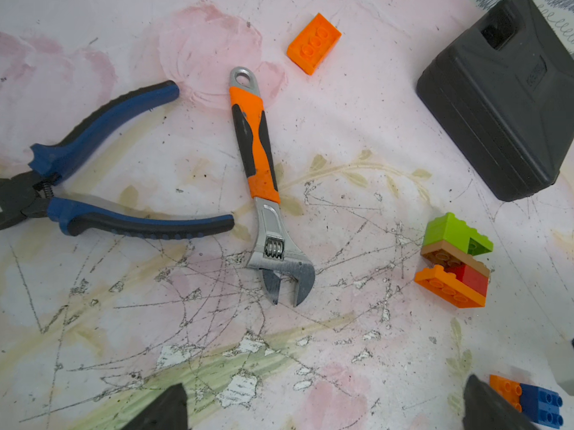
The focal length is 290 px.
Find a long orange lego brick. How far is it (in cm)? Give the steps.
Location: (434, 279)
Edges: (422, 270), (481, 306)
Span in the image = sqrt((481 - 422)^2 + (306 - 270)^2) = 69 px
Actual span: about 6.7 cm
Distance = focal length * actual span / span in the image = 290 * 6.7 / 69 = 28.2 cm
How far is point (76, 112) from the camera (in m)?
0.21
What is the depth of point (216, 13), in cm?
27.3
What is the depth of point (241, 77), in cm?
26.0
